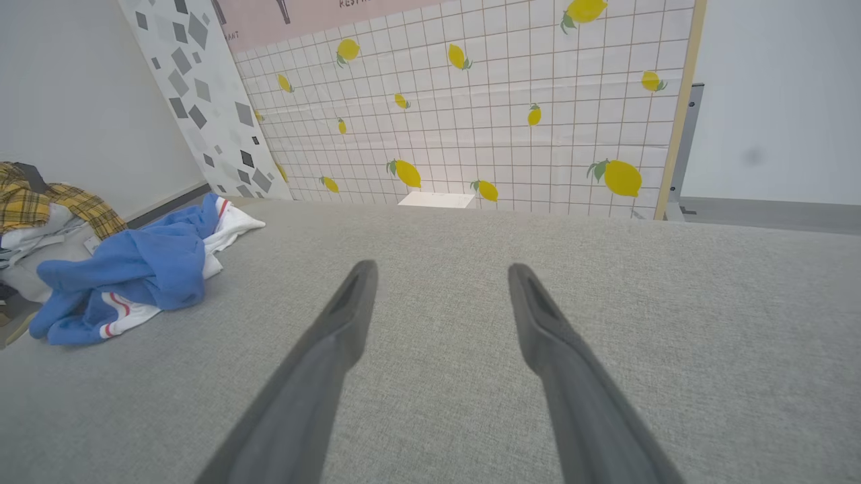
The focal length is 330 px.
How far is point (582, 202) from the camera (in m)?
0.850
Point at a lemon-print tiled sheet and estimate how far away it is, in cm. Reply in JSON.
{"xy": [485, 95], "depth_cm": 80.7}
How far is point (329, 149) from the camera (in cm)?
111.5
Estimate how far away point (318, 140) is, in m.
1.112
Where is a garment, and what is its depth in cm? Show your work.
Location: (142, 276)
Edges: (127, 230), (160, 310)
Size in the image = sqrt((160 - 127)^2 + (310 - 230)^2) = 87 px
Real size: about 8.7 cm
Distance from the camera = focal length * real size / size in the image = 330 * 8.7 / 87 = 33.0 cm
